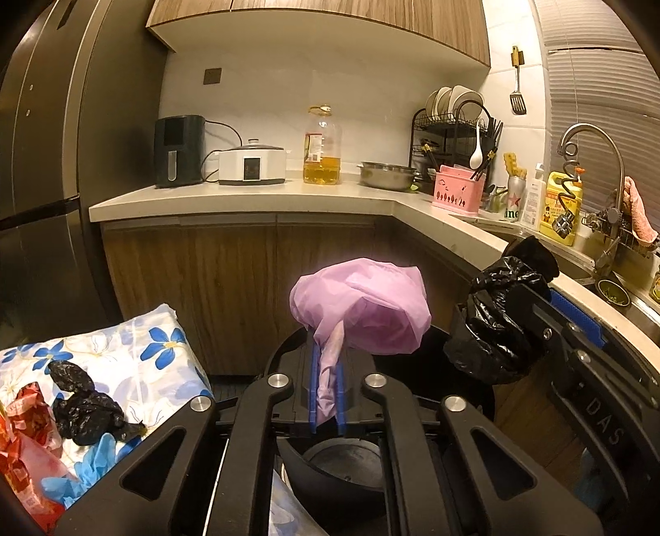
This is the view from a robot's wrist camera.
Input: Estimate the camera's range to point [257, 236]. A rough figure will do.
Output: Measured from the camera, point [257, 236] is 0.71 m away.
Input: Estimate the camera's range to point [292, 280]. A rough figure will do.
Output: Measured from the camera, point [292, 280] is 0.78 m away.
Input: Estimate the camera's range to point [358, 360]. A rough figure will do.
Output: Measured from the camera, point [358, 360] is 0.09 m away.
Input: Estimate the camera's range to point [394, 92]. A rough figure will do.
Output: Measured from the camera, point [394, 92] is 1.06 m away.
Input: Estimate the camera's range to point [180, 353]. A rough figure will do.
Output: Measured from the camera, point [180, 353] is 0.31 m away.
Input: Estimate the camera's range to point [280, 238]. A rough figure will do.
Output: Measured from the camera, point [280, 238] is 0.72 m away.
